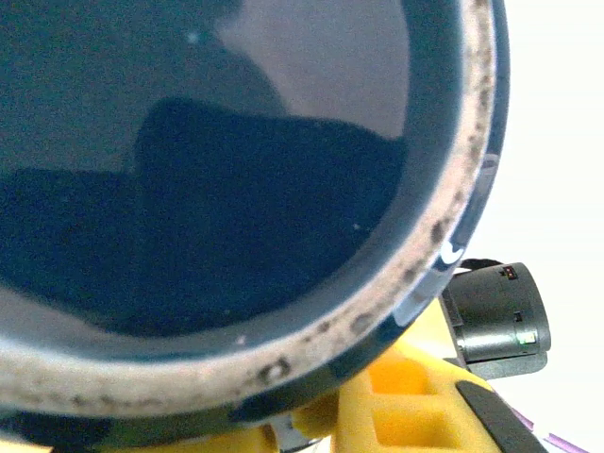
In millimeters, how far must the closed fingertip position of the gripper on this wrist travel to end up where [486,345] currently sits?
174

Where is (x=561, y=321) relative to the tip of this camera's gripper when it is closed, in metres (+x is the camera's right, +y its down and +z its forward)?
(0.339, 0.096, 0.382)

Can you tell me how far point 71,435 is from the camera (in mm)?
46

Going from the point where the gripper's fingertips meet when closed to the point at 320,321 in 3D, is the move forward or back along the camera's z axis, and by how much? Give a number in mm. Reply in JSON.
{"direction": "back", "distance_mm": 39}

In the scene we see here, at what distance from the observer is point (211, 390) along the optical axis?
0.050 meters

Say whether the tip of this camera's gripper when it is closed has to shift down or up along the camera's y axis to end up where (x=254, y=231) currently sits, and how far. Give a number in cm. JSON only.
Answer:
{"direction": "up", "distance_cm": 2.9}

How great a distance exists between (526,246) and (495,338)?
1.129 ft

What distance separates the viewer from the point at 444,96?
0.199 ft

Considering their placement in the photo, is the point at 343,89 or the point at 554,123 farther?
the point at 554,123

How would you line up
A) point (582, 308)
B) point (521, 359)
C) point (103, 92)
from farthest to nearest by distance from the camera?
point (582, 308)
point (521, 359)
point (103, 92)

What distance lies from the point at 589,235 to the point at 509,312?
0.349m

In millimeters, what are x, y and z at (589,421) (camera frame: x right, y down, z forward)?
(361, 246, 459)

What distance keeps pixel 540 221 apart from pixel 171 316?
557mm

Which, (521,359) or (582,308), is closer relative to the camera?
(521,359)

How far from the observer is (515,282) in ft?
0.721

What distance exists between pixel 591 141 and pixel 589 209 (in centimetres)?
8.8

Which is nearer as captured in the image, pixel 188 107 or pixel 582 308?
pixel 188 107

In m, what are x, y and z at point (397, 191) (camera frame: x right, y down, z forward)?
(0.016, -0.006, 0.062)

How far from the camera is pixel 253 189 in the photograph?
0.058m

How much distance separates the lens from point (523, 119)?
0.508 meters

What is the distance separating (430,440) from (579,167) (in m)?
0.552

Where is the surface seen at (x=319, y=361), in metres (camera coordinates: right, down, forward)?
(0.003, 0.020, 0.055)

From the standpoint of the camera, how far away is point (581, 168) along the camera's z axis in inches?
18.51

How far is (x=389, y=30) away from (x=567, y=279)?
539 mm

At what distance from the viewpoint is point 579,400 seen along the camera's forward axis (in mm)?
464

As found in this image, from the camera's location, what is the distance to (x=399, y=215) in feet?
0.199

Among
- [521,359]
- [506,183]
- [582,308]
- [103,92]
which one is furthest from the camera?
[506,183]
